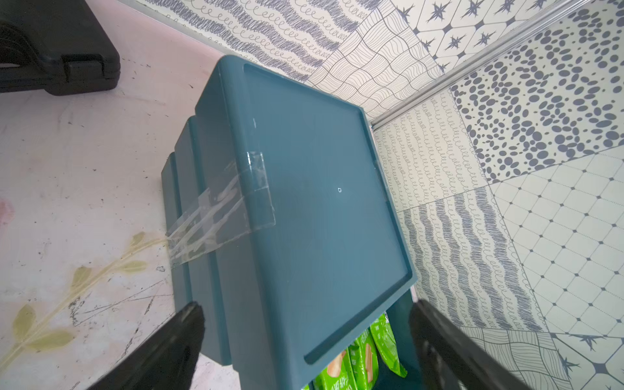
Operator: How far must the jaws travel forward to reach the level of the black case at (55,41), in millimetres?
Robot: About 200 millimetres.
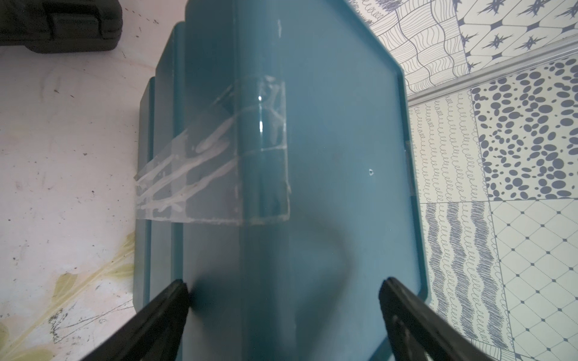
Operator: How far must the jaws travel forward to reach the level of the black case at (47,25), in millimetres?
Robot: About 130 millimetres.
